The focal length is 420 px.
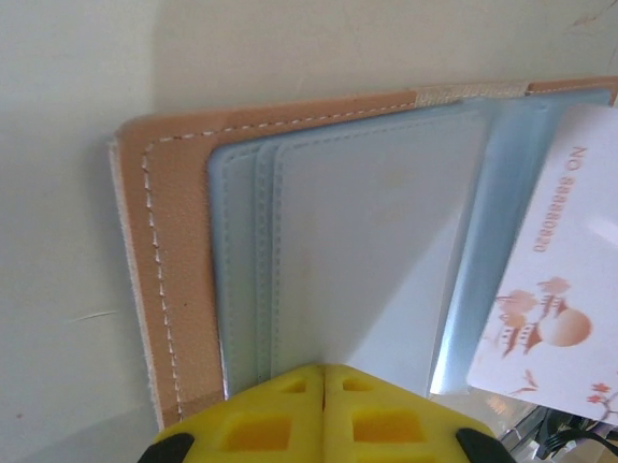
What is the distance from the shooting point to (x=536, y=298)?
4.14 inches

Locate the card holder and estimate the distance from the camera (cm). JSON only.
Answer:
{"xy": [172, 251], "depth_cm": 6.3}

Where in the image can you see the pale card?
(575,284)

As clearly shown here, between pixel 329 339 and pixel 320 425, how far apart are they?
25 millimetres

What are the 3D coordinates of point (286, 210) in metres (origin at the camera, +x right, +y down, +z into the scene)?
(-0.004, -0.003, 0.069)

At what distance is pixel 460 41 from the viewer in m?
0.090

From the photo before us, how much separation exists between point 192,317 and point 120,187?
24 mm

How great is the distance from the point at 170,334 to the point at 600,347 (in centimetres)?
10.6

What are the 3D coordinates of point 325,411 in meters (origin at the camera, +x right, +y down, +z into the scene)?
(0.003, 0.030, 0.070)

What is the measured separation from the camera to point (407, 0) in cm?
7.8

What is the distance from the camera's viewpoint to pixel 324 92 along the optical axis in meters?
0.075

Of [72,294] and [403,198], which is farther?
[403,198]

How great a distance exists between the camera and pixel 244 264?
6.8 cm

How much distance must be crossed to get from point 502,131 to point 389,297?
4.7cm

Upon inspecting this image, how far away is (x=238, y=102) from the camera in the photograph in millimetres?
66

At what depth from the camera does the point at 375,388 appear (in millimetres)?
78

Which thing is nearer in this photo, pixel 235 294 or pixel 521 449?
pixel 235 294

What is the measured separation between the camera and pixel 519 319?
0.355 ft

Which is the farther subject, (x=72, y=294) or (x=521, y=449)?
(x=521, y=449)
